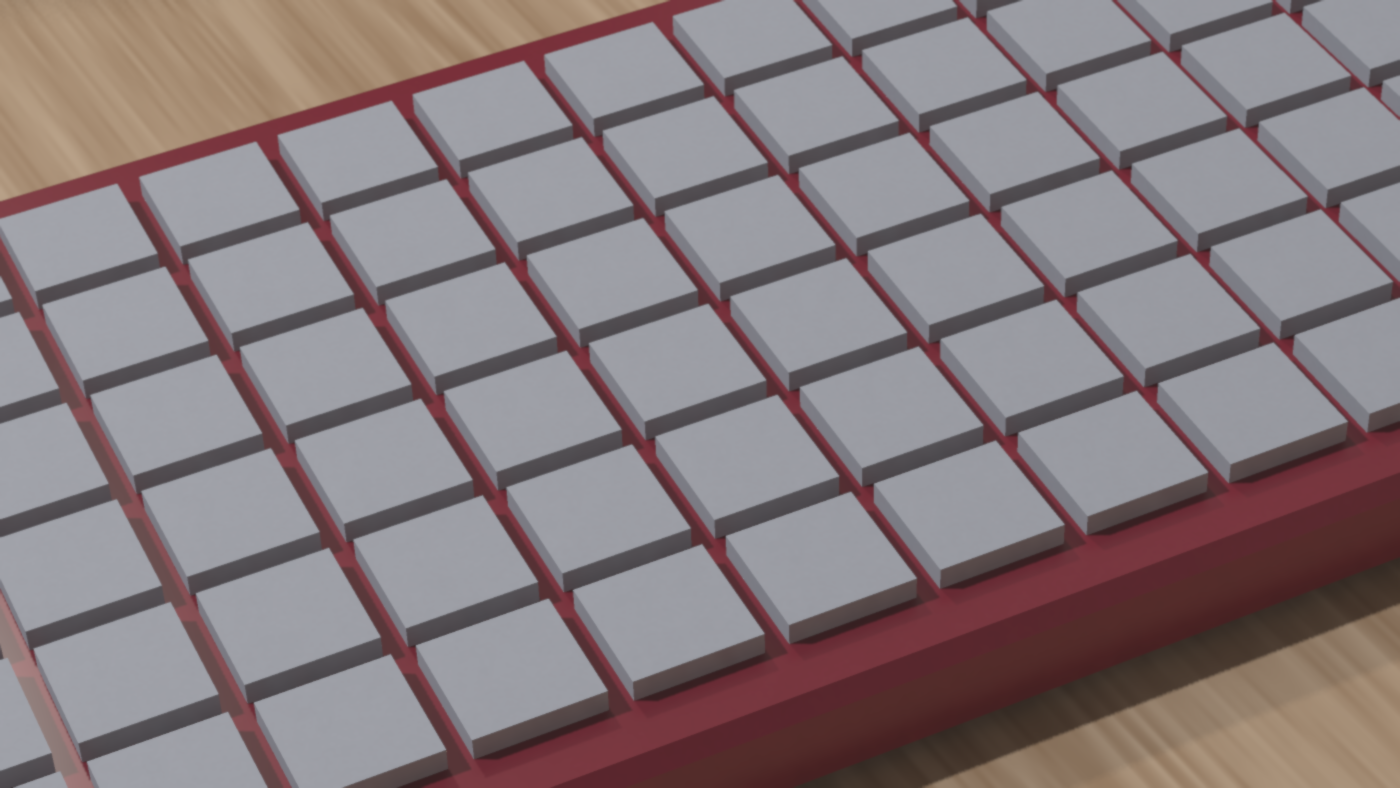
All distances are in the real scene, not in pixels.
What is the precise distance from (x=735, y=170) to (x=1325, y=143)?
0.248 feet

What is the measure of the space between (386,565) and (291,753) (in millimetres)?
30

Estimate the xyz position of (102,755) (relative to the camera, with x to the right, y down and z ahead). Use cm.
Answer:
(-6.5, 3.9, 38.2)

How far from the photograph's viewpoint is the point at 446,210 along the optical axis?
1.466ft

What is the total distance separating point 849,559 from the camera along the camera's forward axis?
39.7cm

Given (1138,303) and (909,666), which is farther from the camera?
(1138,303)

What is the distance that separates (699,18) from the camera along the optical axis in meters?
0.477

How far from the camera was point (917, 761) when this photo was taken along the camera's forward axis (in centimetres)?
39.7

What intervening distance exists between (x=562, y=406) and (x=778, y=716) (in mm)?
54

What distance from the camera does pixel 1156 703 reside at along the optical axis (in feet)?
1.320

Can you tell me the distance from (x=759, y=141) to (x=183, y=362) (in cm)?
8.3

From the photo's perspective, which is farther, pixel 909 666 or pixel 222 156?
pixel 222 156

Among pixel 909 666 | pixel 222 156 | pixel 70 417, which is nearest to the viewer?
pixel 909 666

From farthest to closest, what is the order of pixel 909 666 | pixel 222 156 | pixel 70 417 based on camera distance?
pixel 222 156 > pixel 70 417 > pixel 909 666

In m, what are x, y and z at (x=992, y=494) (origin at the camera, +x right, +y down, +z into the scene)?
(0.034, 0.012, 0.404)

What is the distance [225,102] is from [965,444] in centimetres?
13.5

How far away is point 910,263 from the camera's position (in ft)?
1.431

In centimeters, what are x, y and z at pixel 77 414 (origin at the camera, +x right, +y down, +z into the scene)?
(-7.5, 0.2, 42.4)

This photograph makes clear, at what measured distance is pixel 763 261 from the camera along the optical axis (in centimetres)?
43.7

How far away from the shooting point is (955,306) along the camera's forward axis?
43.0 cm

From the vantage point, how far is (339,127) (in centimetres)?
46.1

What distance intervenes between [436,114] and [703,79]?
3.7cm
